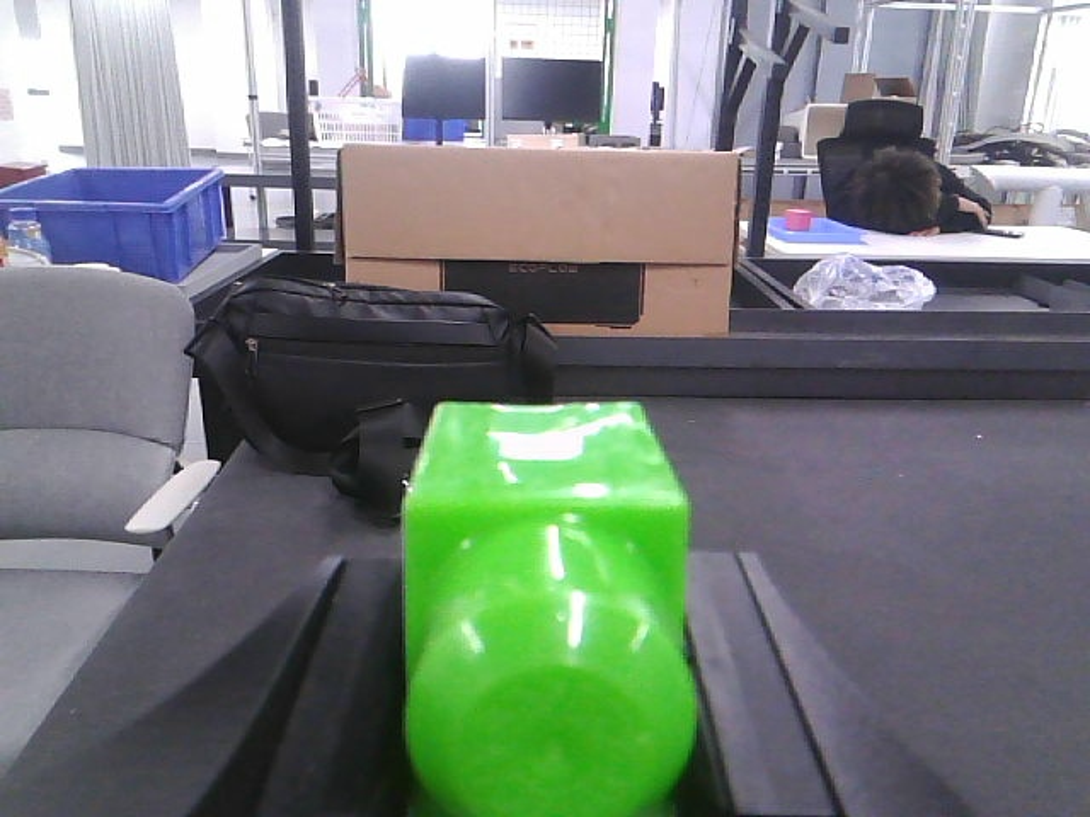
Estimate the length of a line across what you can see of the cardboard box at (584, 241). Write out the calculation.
Physical span ≈ 45.1 cm
Opposite edges: (341, 235), (734, 245)
Apparent span = √((734 - 341)² + (245 - 235)²) = 393 px
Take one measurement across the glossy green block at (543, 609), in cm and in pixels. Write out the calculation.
Physical span ≈ 2.8 cm
Opposite edges: (406, 611), (684, 608)
Apparent span = √((684 - 406)² + (611 - 608)²) = 278 px
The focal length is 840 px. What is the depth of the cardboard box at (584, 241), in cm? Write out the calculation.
Depth = focal length · physical span / apparent span = 840 · 45.1 / 393 = 96.4 cm
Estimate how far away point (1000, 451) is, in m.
0.871
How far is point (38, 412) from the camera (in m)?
1.229
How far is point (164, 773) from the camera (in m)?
0.067
